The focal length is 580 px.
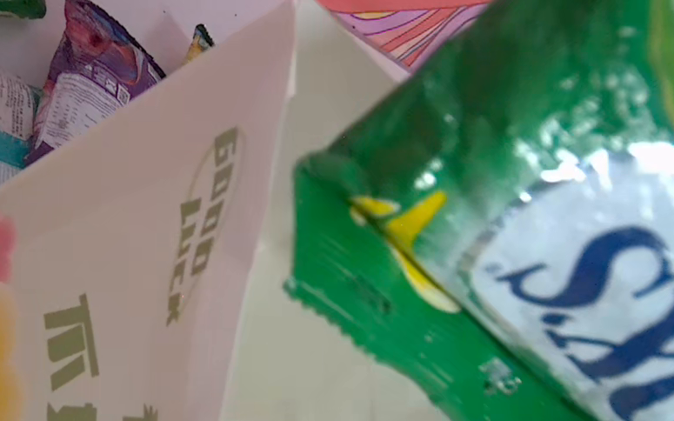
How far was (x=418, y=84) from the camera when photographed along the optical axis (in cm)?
8.8

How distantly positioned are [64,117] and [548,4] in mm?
302

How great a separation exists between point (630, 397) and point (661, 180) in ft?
0.112

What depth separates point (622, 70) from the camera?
77 mm

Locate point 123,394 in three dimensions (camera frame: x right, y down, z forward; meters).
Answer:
(-0.040, 0.033, 0.103)

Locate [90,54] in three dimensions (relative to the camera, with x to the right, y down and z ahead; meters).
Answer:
(-0.160, -0.097, 0.364)

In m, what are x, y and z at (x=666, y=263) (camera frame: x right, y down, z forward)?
(0.038, 0.007, 0.086)

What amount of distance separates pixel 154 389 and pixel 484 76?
6.8 cm

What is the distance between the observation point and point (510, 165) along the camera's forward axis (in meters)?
0.083

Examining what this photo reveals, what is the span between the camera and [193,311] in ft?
0.315

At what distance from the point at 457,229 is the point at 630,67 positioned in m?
0.025

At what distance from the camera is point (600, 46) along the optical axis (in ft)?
0.254

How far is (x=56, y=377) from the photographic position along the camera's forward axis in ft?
0.379

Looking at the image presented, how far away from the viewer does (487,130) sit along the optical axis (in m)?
0.083

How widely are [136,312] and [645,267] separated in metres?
0.077

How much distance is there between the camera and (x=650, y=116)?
79mm

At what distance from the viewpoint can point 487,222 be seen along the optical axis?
8.7 cm
